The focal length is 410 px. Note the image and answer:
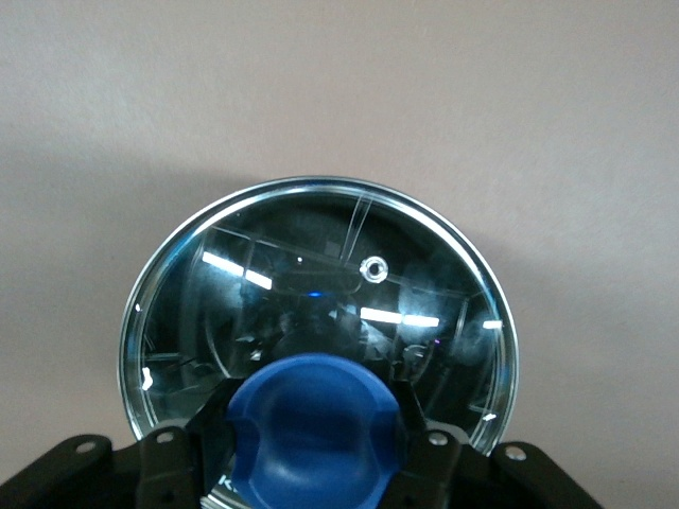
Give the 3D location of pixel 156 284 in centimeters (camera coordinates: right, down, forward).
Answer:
(-7.9, 1.1, 17.3)

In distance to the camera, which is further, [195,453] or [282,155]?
[282,155]

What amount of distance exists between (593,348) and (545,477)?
21.3cm

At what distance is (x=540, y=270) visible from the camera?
0.263 meters

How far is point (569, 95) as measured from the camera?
0.807 ft

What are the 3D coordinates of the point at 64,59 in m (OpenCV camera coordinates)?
(-0.165, -0.118, 0.241)

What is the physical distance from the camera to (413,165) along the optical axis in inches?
9.91

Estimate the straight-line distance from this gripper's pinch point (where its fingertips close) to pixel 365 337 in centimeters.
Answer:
4.4

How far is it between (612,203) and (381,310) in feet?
0.573

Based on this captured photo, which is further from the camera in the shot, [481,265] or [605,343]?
[605,343]

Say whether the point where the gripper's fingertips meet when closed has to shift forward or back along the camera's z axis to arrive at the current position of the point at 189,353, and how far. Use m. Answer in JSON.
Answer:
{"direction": "forward", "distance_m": 0.026}

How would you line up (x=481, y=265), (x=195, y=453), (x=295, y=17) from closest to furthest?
(x=195, y=453) → (x=481, y=265) → (x=295, y=17)

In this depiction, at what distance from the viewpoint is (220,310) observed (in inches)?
7.55

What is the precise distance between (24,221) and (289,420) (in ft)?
0.752

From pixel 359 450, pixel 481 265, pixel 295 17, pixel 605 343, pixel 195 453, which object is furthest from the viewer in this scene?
pixel 605 343

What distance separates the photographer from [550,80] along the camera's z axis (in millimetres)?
244

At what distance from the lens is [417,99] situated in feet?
0.806

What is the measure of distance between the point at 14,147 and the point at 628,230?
386 millimetres

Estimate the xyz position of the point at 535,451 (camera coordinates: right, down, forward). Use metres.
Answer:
(0.050, 0.050, 0.106)

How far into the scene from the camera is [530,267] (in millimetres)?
263

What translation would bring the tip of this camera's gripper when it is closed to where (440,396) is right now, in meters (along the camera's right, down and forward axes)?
(0.056, 0.002, 0.028)

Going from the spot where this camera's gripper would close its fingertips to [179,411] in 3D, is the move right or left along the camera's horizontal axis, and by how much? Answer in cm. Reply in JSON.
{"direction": "left", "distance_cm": 6.5}

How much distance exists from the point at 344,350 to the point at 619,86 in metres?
0.228

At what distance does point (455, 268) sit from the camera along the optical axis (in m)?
0.181

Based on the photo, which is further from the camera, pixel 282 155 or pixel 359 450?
pixel 282 155

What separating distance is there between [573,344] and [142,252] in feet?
0.941

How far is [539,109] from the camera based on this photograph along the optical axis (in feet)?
0.810
